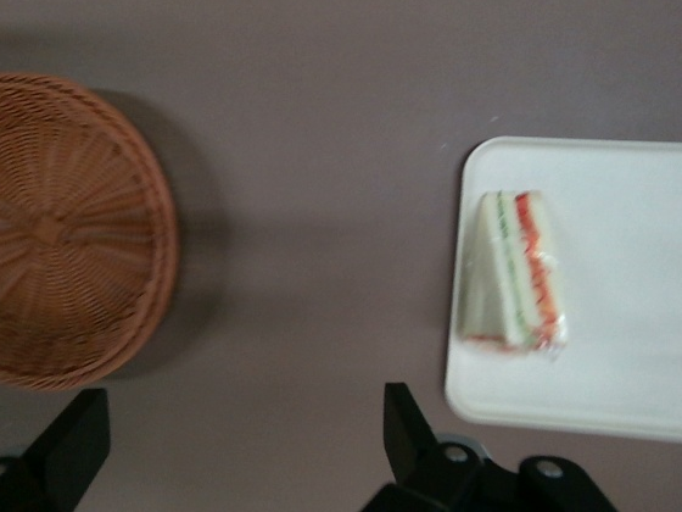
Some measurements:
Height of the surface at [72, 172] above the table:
1.8 centimetres
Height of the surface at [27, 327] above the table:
1.6 centimetres
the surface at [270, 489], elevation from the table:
0.0 centimetres
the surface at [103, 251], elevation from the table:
1.7 centimetres
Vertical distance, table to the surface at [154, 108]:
0.0 centimetres
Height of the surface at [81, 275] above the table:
1.7 centimetres
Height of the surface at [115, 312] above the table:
1.8 centimetres
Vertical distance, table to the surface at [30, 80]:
5.6 centimetres
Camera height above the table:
44.7 centimetres
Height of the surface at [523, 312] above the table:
9.5 centimetres
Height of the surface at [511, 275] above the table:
7.2 centimetres
